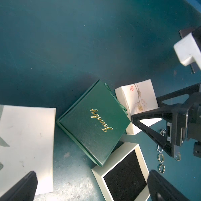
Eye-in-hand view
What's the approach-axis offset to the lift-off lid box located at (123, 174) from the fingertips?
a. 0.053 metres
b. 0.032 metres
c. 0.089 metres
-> a. 0.053 metres
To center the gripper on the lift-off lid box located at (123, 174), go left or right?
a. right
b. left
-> a. right
